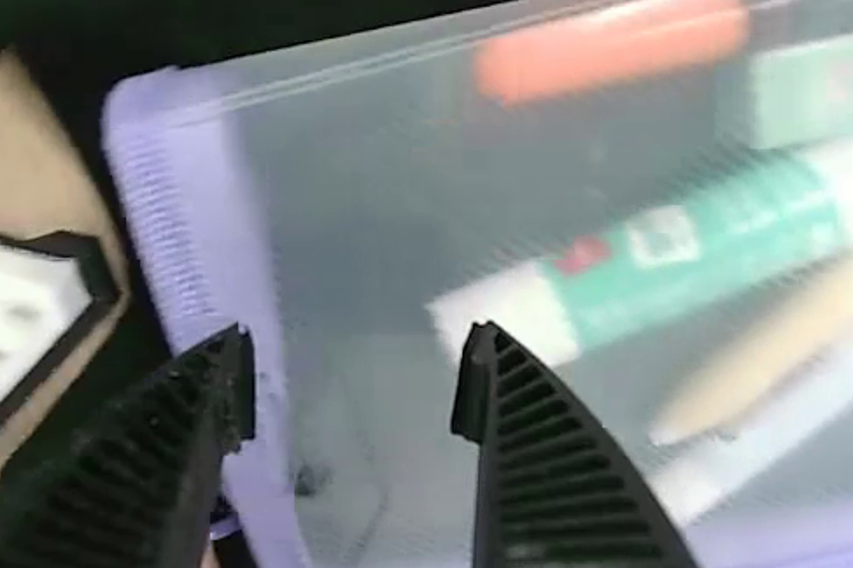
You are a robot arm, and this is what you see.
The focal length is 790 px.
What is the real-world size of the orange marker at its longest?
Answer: My estimate is 0.048 meters.
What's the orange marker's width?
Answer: Close to 0.013 meters.
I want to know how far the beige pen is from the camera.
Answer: Maybe 0.157 meters.
